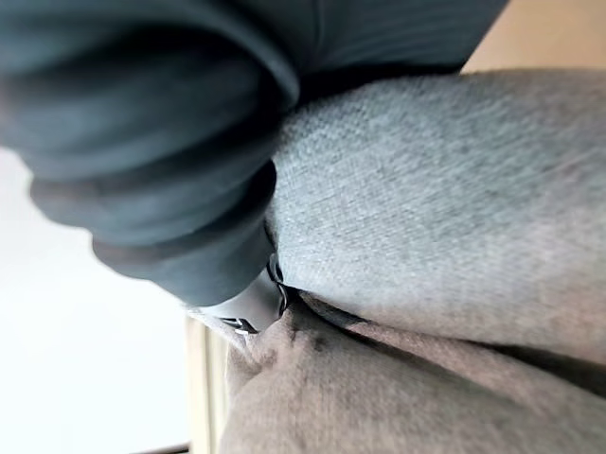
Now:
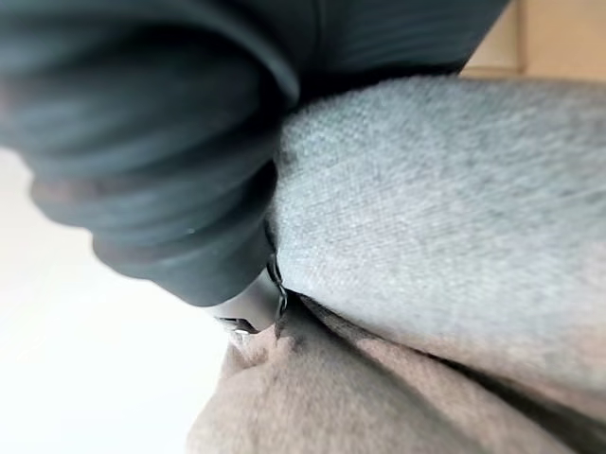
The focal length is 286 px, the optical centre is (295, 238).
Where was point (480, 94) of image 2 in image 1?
moved
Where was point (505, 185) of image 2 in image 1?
moved
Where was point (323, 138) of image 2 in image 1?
moved
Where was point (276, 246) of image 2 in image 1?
moved
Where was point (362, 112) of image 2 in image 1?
moved
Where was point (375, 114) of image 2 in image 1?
moved
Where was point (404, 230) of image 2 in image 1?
moved
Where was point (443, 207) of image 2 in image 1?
moved
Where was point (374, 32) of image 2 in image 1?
on the gripper
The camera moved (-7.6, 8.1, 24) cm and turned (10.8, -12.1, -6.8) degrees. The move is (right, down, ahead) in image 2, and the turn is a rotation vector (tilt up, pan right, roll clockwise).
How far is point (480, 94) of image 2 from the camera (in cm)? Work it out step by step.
Same point in image 1: it moved, so can't triangulate
Depth ≈ 5.9 cm
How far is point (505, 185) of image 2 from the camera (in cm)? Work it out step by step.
Same point in image 1: it moved, so can't triangulate
Depth ≈ 6.2 cm
